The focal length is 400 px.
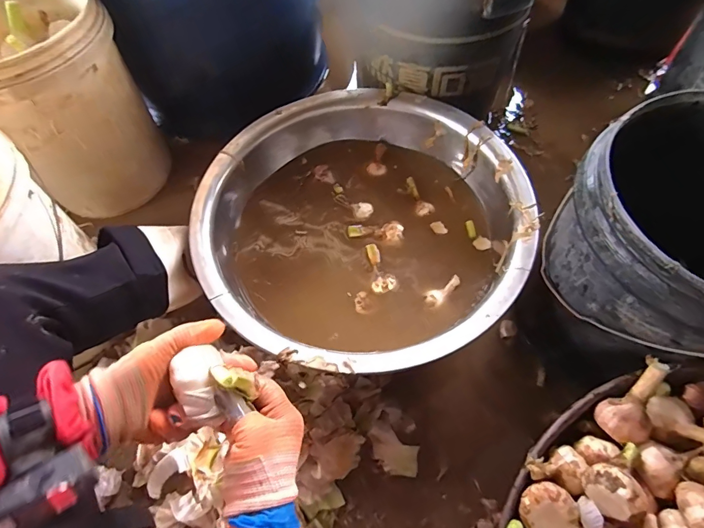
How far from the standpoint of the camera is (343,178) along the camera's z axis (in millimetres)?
835

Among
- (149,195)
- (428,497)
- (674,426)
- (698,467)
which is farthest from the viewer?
(149,195)

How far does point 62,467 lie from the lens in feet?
1.001

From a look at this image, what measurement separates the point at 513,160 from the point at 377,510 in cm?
61.8

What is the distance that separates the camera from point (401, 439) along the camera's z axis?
0.658 meters

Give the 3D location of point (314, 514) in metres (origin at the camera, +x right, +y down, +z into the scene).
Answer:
(-0.057, 0.378, 0.604)

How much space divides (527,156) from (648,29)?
535 mm

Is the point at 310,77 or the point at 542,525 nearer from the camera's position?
the point at 542,525

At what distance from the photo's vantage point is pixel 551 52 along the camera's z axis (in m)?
1.303

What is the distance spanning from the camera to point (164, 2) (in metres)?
0.768

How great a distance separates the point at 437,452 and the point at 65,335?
0.551 metres

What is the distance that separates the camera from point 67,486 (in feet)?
0.966

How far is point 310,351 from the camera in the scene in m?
0.553

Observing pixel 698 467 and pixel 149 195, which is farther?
pixel 149 195

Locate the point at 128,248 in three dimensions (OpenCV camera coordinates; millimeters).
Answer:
(-337, -24, 603)

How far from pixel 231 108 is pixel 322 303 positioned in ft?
2.255

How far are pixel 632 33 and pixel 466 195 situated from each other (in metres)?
0.803

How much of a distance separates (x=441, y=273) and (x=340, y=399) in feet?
0.905

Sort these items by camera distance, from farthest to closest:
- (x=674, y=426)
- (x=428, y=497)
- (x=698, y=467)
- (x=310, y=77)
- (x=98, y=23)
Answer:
(x=310, y=77) → (x=98, y=23) → (x=428, y=497) → (x=674, y=426) → (x=698, y=467)

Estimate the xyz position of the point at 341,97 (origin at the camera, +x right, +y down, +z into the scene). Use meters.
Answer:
(-0.022, -0.343, 0.823)

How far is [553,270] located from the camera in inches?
22.99

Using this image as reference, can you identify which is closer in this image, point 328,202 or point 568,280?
point 568,280

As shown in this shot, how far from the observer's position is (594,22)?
1152 mm
